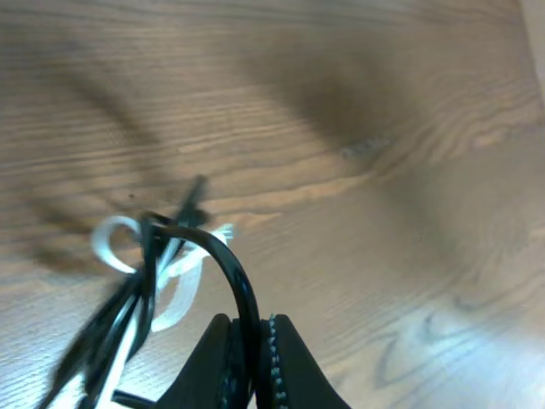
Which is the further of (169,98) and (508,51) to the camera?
(508,51)

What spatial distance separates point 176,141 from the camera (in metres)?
0.312

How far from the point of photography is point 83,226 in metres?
0.266

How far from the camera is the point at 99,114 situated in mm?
279

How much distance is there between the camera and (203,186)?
322mm

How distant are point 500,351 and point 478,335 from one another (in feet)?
0.204

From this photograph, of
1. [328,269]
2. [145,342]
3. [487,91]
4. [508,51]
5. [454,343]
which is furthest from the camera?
[508,51]

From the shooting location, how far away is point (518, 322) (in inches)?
23.32

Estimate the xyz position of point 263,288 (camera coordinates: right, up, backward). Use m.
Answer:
(-0.009, -0.078, -0.346)

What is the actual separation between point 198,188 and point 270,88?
0.432ft

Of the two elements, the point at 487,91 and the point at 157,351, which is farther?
the point at 487,91

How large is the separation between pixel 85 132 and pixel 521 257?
0.661 metres

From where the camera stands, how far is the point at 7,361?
23.3cm

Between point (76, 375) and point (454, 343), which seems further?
point (454, 343)

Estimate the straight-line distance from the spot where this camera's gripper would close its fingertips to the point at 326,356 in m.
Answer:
0.315

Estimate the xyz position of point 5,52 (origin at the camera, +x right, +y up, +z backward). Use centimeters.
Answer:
(-18.9, 10.7, -24.8)

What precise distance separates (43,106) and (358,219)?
32.2 centimetres

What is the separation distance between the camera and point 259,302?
34.2 cm

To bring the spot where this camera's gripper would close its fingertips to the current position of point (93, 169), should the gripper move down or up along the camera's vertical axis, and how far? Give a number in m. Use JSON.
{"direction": "up", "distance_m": 0.060}

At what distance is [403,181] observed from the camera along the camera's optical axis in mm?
472

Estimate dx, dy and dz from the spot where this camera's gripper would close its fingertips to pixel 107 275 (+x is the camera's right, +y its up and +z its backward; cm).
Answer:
(-11.9, -2.0, -17.7)

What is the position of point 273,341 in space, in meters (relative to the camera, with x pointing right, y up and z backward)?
(0.000, -0.033, -0.089)

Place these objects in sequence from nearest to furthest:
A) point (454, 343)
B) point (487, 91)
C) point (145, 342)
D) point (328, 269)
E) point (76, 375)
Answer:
point (76, 375) → point (145, 342) → point (328, 269) → point (454, 343) → point (487, 91)

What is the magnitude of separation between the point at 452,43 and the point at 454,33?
21 millimetres

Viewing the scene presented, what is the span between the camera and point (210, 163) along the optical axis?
32.8cm

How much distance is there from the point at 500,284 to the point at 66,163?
60.4cm

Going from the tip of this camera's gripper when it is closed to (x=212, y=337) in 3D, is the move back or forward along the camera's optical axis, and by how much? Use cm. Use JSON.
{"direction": "back", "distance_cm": 1.8}
